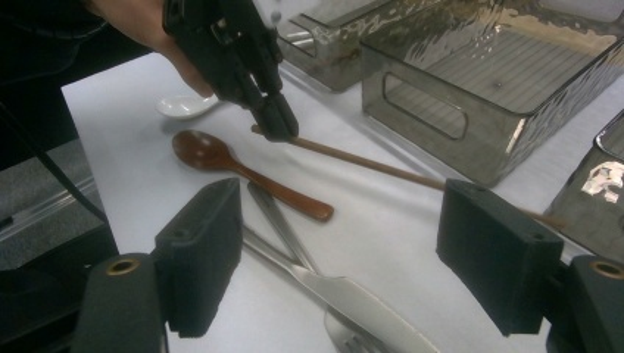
(1) Which is the more distant of the point at (264, 247) and the metal fork seen at (340, 328)?
Solution: The point at (264, 247).
(2) Which is the more distant of the point at (165, 218) and the point at (24, 161)?
Solution: The point at (24, 161).
(3) Which is the more distant of the point at (96, 327) and the point at (429, 284)?
Solution: The point at (429, 284).
(4) Which is the more distant of the point at (167, 209) and the point at (567, 280)?
Solution: The point at (167, 209).
(5) How far apart, point to point, are the point at (429, 284) and the point at (96, 327)? Answer in inches. Roughly is fine.
Solution: 8 in
(6) how far is it the point at (264, 247) to the metal fork seen at (340, 328)
Answer in inches. Roughly is fine.
Solution: Looks like 3 in.
